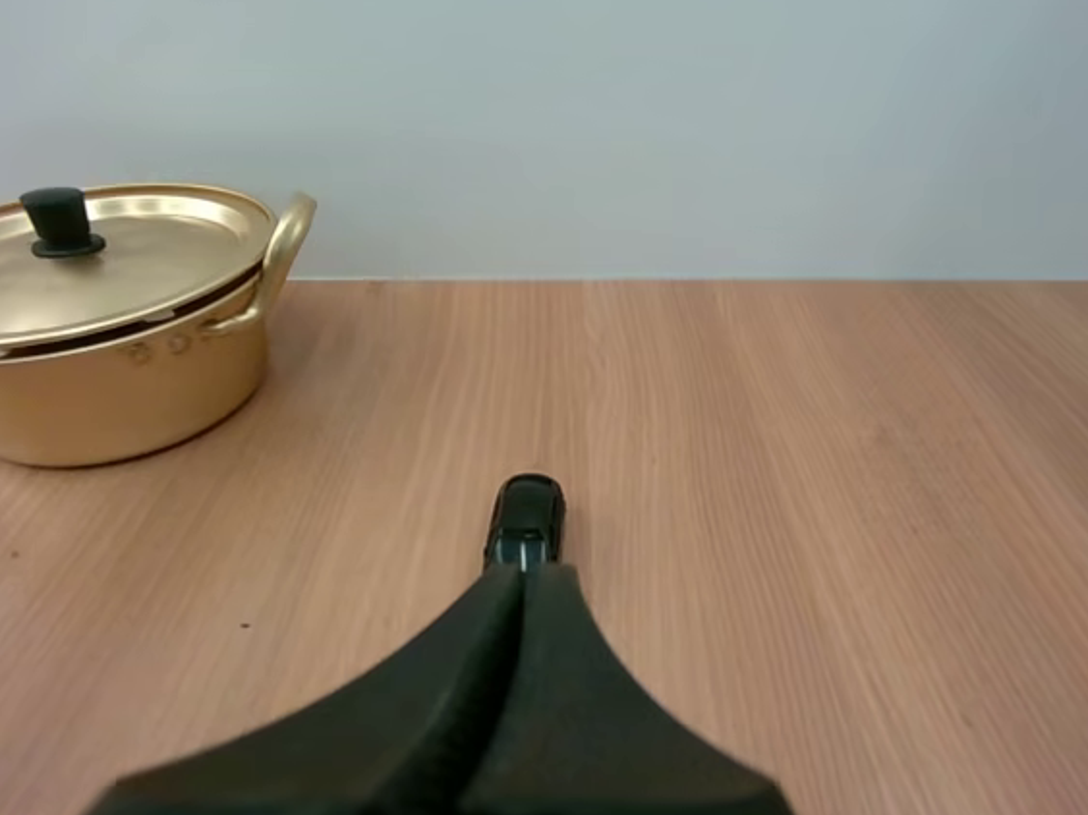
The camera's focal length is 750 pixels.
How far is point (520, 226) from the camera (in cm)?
46.9
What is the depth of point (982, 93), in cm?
43.6
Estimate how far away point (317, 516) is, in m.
0.306
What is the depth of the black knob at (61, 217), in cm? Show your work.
True size ≈ 2.9 cm
Edge pixels: (54, 187), (70, 255)
Size in the image = √((70 − 54)² + (255 − 187)²) = 70 px
Distance from the camera = focal length × true size / size in the image = 750 × 2.9 / 70 = 31.1 cm
